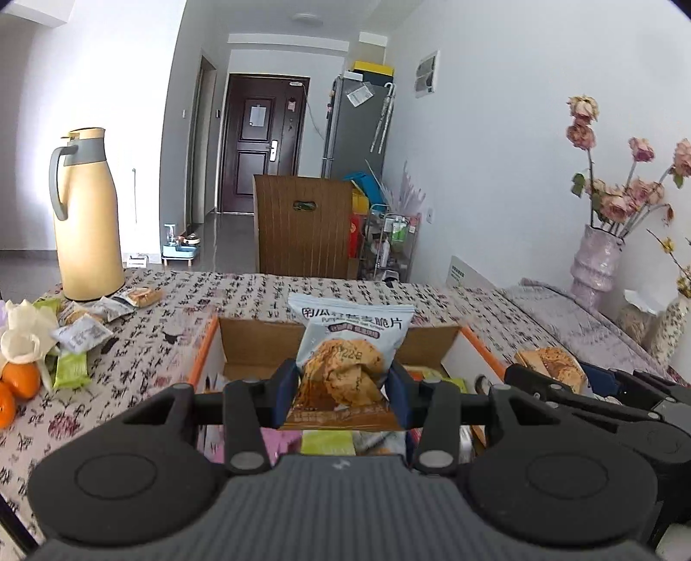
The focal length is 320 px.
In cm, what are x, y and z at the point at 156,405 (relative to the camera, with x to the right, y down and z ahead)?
(-5.3, 3.4, 7.7)

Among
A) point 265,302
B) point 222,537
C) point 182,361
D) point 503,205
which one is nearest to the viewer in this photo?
point 222,537

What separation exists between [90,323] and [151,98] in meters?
2.56

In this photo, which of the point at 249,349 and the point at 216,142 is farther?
the point at 216,142

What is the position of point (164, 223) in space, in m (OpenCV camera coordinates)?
(-1.604, -0.580, 2.555)

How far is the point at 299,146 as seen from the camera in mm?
4390

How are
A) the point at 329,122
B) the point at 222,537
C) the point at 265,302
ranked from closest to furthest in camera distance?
the point at 222,537 < the point at 265,302 < the point at 329,122

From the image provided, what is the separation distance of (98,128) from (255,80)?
446.7cm

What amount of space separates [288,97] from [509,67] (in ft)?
12.41

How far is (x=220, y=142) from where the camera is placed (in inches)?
162.59

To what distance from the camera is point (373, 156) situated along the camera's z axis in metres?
2.96

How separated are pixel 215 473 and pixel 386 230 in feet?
6.99

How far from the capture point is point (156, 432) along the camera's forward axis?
6.2cm

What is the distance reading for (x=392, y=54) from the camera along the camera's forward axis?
8.927ft

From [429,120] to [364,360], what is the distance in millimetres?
2288

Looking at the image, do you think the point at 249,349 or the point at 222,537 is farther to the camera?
the point at 249,349

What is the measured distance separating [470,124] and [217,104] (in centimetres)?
358.3

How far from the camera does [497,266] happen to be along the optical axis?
131.1 centimetres

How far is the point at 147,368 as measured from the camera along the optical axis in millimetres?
353

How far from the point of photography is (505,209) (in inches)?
49.23

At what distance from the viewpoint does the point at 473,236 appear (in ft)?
4.95

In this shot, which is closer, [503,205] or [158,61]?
[503,205]

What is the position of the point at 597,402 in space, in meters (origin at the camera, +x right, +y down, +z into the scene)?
(0.125, 0.056, 0.114)
